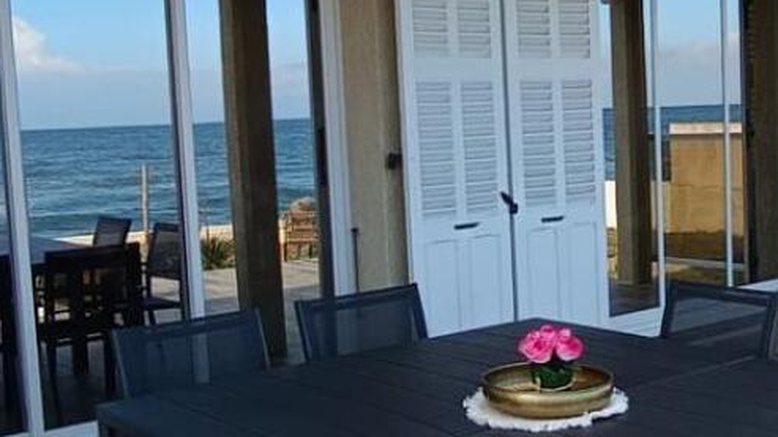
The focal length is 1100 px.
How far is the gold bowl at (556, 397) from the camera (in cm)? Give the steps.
Endpoints: (478, 386), (613, 395)
Physical size ≈ 35.1 cm
Size in the image = √((613 - 478)² + (395 - 386)²) = 135 px
Depth = focal length × physical size / size in the image = 1100 × 35.1 / 135 = 286.0 cm
